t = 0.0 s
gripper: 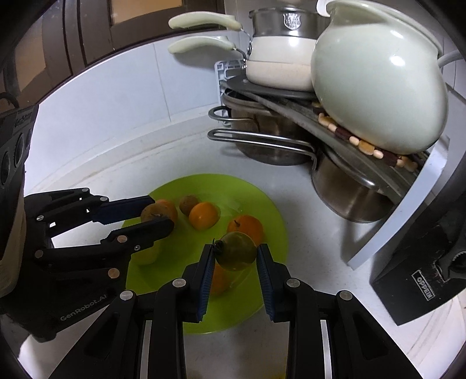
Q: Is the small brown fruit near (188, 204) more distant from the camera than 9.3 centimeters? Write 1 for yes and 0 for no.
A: 1
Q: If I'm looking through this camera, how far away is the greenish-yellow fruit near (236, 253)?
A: 11.1 centimeters
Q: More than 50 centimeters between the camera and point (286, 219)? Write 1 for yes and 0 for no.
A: 0
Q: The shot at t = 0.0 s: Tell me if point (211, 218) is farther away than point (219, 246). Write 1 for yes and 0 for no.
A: 1
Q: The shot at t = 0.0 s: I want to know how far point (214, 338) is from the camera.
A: 14.3 centimeters
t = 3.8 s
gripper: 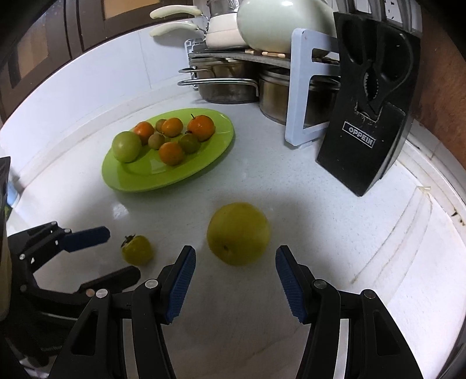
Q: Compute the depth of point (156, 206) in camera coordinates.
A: 19.5 centimeters
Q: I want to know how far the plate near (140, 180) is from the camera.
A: 20.3 centimeters
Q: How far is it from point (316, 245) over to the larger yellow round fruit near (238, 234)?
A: 8.4 centimeters
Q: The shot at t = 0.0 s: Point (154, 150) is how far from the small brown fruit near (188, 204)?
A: 23.8 centimeters
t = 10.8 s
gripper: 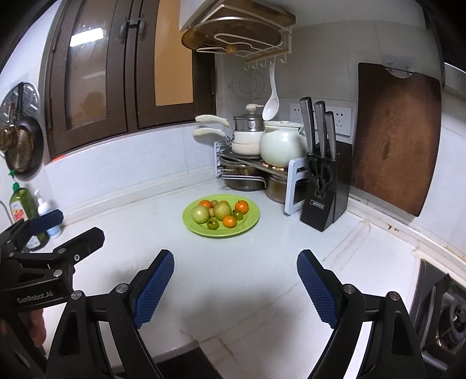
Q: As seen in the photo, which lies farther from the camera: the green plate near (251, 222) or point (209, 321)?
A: the green plate near (251, 222)
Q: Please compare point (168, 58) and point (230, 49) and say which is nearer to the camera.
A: point (230, 49)
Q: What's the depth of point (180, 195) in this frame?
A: 66.7 centimeters
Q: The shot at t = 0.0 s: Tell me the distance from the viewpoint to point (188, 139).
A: 39.8 centimeters
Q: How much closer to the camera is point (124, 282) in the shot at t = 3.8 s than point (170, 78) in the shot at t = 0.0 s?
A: 19.7 centimeters
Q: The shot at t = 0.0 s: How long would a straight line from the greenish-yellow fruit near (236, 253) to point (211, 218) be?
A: 10.9 centimeters
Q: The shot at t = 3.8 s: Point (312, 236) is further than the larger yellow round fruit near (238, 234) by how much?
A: 3.9 centimeters
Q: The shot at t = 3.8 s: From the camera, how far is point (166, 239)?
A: 16.8 centimeters
